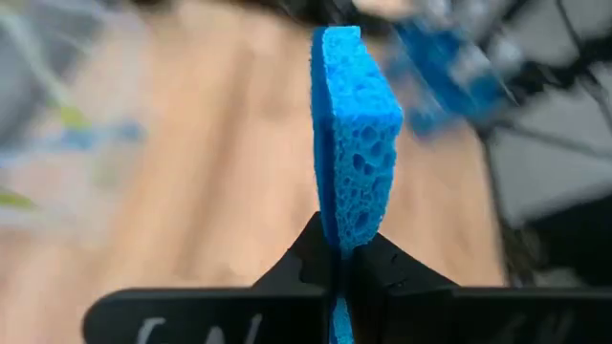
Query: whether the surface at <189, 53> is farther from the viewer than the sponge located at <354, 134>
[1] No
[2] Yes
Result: 2
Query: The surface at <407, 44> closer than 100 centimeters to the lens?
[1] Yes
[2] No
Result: 1
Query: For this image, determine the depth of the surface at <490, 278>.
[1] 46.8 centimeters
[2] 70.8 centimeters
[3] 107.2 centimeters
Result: 1
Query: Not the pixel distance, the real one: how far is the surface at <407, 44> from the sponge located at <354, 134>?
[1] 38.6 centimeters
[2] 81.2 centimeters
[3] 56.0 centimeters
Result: 3
